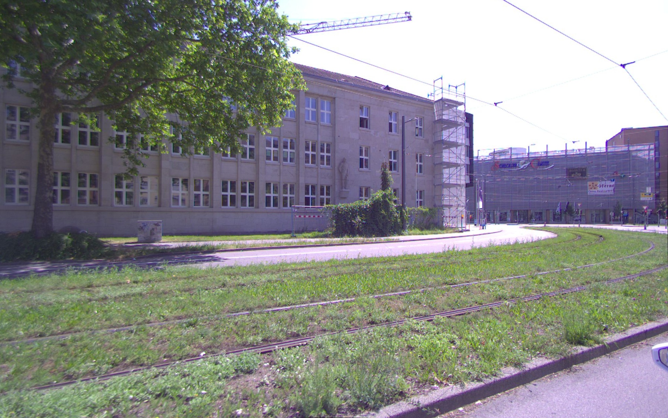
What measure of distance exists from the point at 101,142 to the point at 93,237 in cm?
1072

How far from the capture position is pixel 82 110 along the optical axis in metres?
18.9

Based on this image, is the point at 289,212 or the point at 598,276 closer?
the point at 598,276

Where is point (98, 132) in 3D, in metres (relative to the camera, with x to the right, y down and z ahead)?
(-14.79, -4.70, 21.27)

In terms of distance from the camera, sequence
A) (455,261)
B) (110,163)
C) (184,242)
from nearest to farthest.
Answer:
(455,261), (184,242), (110,163)

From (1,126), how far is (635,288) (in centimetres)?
2795

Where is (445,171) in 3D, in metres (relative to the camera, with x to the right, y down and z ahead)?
(10.70, -3.77, 33.60)

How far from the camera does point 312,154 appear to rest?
34.1m

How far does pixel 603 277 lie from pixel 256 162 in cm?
2287

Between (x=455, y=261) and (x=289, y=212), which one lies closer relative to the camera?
(x=455, y=261)

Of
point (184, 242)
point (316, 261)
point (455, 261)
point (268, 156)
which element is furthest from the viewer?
point (268, 156)

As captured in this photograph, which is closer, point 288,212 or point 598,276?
point 598,276

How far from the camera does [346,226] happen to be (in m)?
23.5

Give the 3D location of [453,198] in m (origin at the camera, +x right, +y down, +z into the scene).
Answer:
(11.65, -1.26, 33.98)

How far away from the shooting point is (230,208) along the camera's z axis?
24.9 metres

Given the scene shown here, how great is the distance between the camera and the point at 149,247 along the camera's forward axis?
527 inches

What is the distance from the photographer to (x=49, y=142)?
1283 centimetres

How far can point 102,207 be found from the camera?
69.4ft

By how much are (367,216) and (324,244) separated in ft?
29.2

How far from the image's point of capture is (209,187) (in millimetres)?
24470

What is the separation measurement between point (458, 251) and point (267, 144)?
61.9 feet

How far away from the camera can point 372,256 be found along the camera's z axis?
35.8ft

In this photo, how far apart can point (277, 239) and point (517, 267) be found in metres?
10.7
